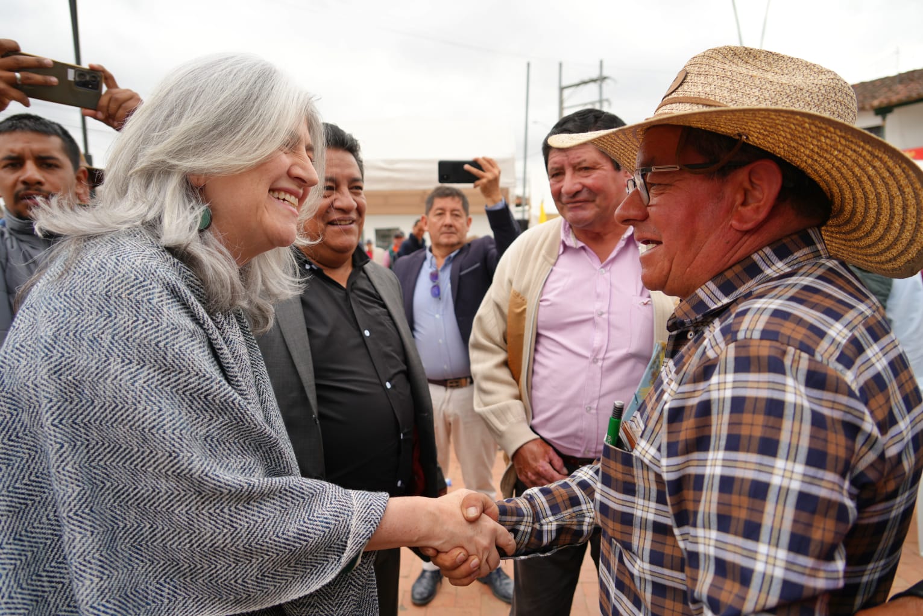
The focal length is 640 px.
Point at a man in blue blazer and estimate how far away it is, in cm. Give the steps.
Location: (450, 330)
Edge pixels: (424, 604), (468, 168)
Size in the image = sqrt((468 - 424)^2 + (604 - 168)^2) = 438 px
Physical size ≈ 166.4 cm
Distance from the camera = focal length * physical size / size in the image = 640 * 166.4 / 438 = 243.1 cm
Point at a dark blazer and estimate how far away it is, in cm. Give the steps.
Location: (304, 397)
Edge pixels: (275, 320), (445, 482)
Size in the image = sqrt((445 - 275)^2 + (482 - 320)^2) = 235 px
Physical size ≈ 49.6 cm
Distance from the camera = focal length * physical size / size in the image = 640 * 49.6 / 235 = 135.1 cm
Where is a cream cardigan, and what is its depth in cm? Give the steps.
Location: (517, 340)
Edge pixels: (503, 495), (559, 218)
Size in the image = sqrt((559 - 503)^2 + (495 - 218)^2) = 283 px
Physical size ≈ 74.5 cm
Distance from the camera = focal length * physical size / size in the image = 640 * 74.5 / 283 = 168.5 cm
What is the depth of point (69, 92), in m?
1.414
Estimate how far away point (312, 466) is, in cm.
132.4
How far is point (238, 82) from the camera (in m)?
0.971
